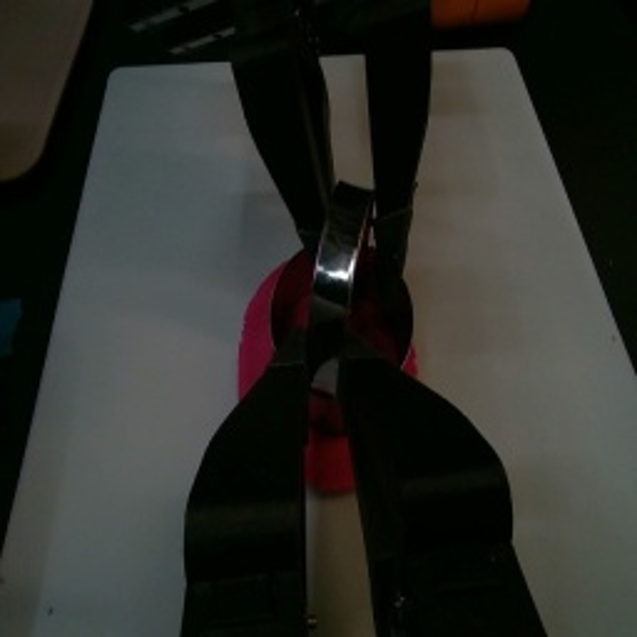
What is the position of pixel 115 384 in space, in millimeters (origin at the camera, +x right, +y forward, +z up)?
(-90, 170, -20)

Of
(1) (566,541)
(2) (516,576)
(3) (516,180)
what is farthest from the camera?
(3) (516,180)

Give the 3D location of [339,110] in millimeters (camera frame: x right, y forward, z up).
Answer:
(11, 226, 93)

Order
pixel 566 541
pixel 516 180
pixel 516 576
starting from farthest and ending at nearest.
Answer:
pixel 516 180 > pixel 566 541 > pixel 516 576

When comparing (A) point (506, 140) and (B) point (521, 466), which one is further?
(A) point (506, 140)

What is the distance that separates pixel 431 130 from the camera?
21.3 centimetres

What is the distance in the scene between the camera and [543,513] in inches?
6.14

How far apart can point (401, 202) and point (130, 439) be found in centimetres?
13.1

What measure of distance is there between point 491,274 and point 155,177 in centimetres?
17.3

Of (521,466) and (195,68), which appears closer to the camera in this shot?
(521,466)

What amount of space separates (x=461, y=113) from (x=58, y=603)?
10.00 inches

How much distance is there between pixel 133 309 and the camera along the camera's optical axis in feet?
0.592

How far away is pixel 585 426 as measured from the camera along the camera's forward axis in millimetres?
166

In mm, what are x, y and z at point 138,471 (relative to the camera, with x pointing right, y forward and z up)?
(-75, 159, -46)

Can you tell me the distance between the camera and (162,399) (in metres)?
0.169

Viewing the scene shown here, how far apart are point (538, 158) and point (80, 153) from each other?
25.2cm

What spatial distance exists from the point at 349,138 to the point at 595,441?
0.165 m

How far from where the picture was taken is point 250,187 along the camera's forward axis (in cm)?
20.3

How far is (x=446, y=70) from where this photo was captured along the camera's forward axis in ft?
0.750

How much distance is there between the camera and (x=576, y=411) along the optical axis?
0.167 m

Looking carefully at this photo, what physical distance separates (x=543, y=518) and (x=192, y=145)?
21.3 centimetres

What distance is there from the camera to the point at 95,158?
20.3cm
